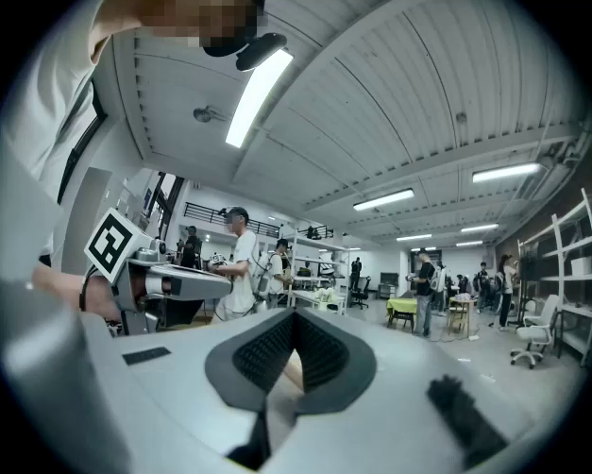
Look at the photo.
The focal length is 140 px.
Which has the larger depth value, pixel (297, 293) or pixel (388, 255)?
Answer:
pixel (388, 255)
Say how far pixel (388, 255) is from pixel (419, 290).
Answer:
3.92 meters
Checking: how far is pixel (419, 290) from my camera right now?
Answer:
1.94 meters
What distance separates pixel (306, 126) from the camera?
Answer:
1.52 meters
